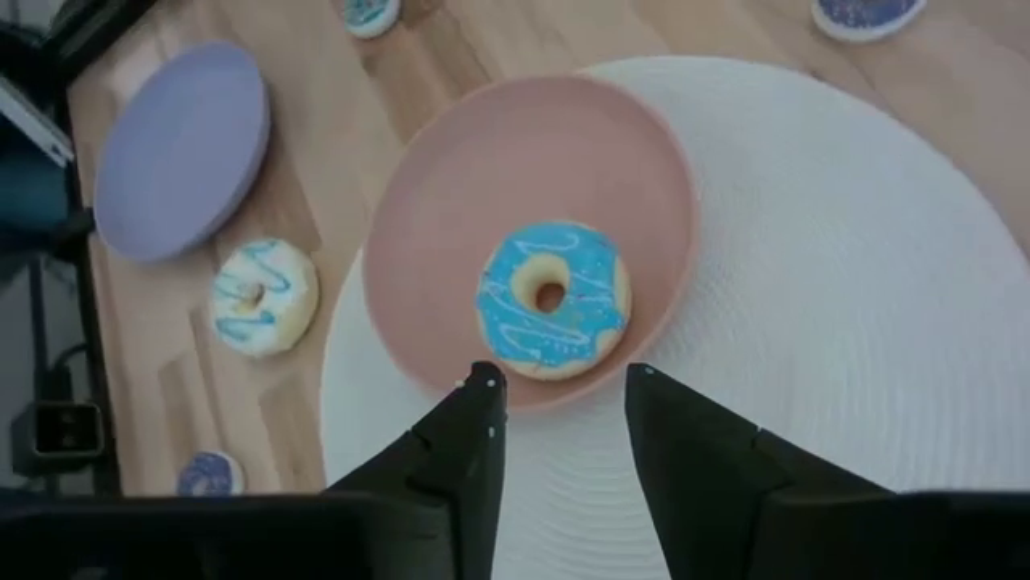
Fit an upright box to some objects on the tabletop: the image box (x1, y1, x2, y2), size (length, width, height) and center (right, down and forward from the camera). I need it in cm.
white frosted donut: [209, 238, 319, 358], [7.5, 7.4, 3.0], [-16.6, 0.6, 35.9] cm

